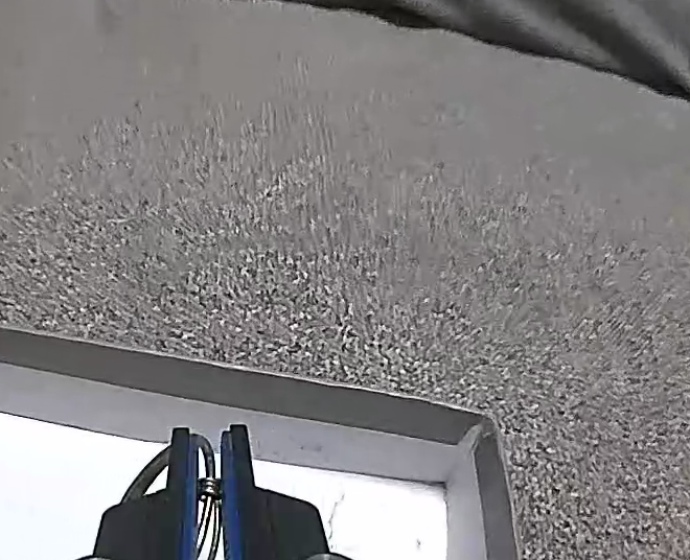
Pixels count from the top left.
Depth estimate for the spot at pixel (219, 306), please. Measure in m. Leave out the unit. 0.233
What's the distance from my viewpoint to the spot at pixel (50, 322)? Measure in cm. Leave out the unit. 21.4
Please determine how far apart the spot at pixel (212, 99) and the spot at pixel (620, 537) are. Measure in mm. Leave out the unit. 305
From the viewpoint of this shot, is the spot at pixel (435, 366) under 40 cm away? Yes
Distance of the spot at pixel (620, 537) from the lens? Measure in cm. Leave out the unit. 18.5
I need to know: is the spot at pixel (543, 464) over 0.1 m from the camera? Yes
